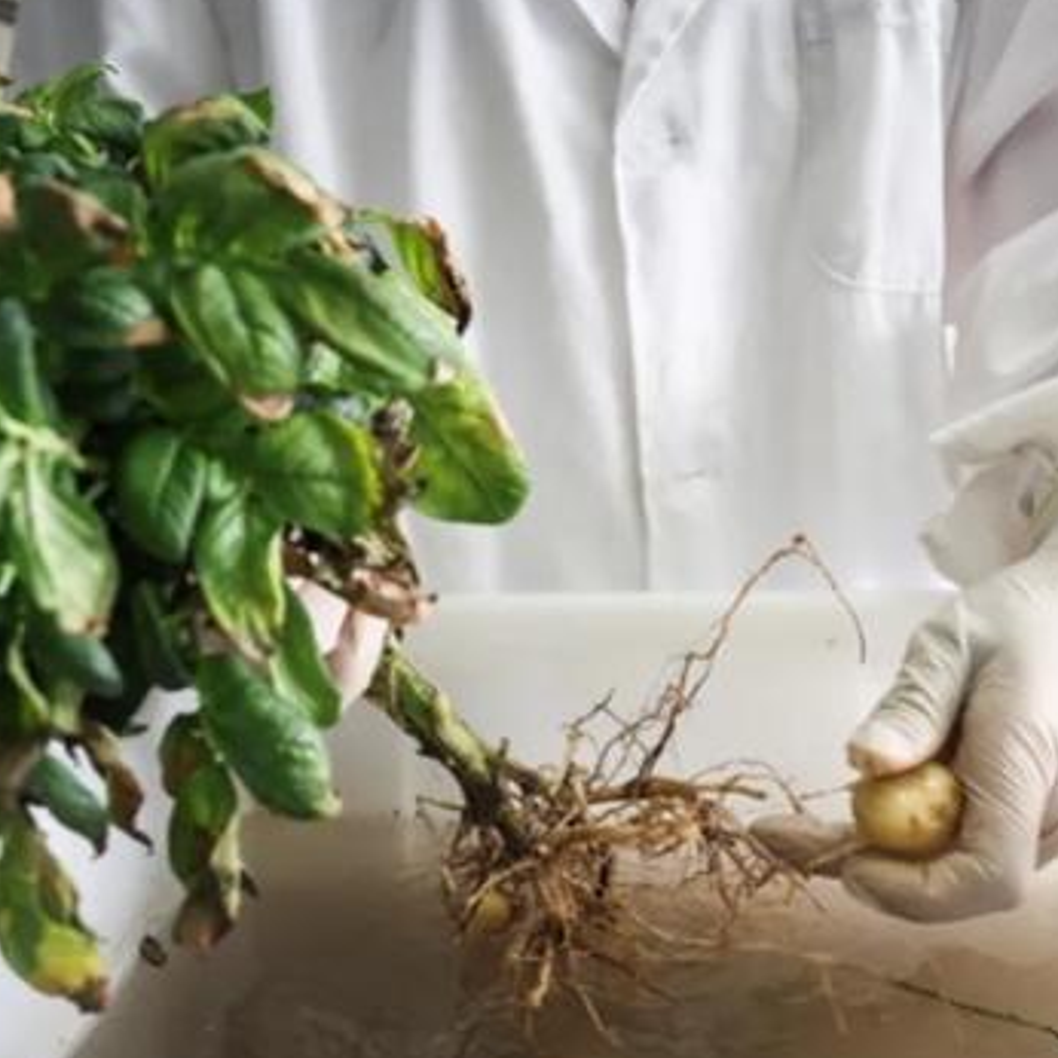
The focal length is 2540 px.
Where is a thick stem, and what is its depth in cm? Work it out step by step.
Location: (447, 744)
Opposite edges: (383, 652), (527, 851)
Span in pixels = √((527 - 383)² + (851 - 652)²) = 246 px
True span ≈ 9.7 cm
Distance from the camera = focal length × true span / span in pixels = 2540 × 9.7 / 246 = 100.2 cm
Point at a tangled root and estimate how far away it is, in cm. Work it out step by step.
Location: (610, 836)
Opposite edges: (499, 958), (842, 597)
Span in pixels = √((842 - 499)² + (958 - 597)²) = 498 px
True span ≈ 20.2 cm
Distance from the camera = focal length × true span / span in pixels = 2540 × 20.2 / 498 = 103.0 cm
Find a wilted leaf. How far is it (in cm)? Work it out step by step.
Location: (44, 921)
Opposite edges: (4, 821), (84, 1010)
Span in pixels = √((84 - 4)² + (1010 - 821)²) = 205 px
True span ≈ 6.4 cm
Distance from the camera = focal length × true span / span in pixels = 2540 × 6.4 / 205 = 79.3 cm
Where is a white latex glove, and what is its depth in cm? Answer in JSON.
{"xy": [1032, 698], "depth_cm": 100.9}
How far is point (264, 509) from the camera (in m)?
0.788
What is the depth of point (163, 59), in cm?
136.5
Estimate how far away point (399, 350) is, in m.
0.776
